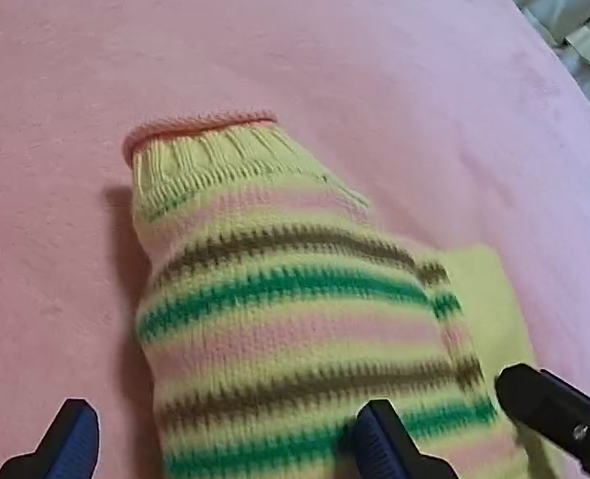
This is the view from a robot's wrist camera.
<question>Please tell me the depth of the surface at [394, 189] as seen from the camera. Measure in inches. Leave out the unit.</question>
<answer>12</answer>
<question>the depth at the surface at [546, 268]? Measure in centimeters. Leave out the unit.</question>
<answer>34</answer>
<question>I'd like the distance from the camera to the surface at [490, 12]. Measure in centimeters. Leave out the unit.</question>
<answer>67</answer>
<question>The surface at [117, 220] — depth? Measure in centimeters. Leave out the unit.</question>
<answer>19</answer>
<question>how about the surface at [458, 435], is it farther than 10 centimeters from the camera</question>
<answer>yes</answer>
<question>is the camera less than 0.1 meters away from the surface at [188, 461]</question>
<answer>no</answer>
